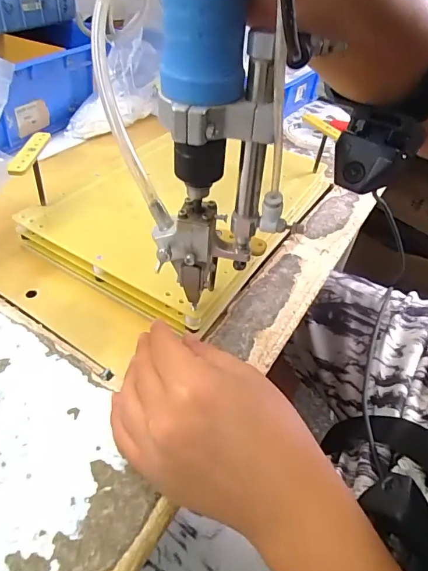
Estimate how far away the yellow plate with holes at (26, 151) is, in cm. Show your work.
Opposite edges: (48, 132), (11, 175)
Physical size ≈ 4.8 cm
Size in pixels = sqrt((48 - 11)^2 + (175 - 132)^2) = 57 px
Focal length ≈ 400 px
Depth = focal length * physical size / size in pixels = 400 * 4.8 / 57 = 33.7 cm
